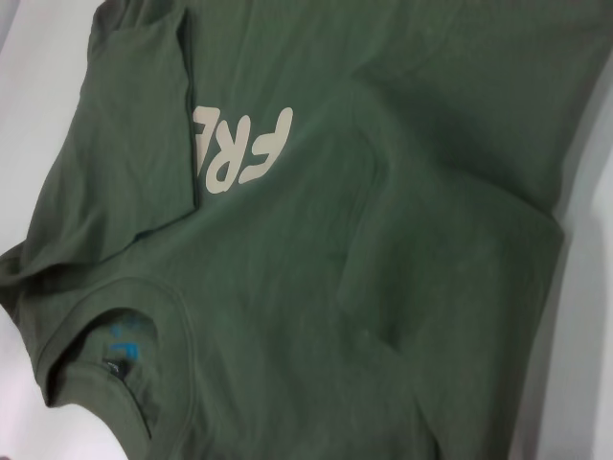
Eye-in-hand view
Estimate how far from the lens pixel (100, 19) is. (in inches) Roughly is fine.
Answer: I'd estimate 21 inches.
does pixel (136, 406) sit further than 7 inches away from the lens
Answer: Yes.
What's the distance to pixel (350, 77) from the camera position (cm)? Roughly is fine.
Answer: Maybe 31 centimetres.
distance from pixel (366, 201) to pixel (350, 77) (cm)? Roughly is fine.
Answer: Roughly 8 centimetres in a straight line.
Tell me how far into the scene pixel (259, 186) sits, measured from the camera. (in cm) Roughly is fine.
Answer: 33 centimetres, roughly.
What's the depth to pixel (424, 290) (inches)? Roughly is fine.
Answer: Close to 9 inches.
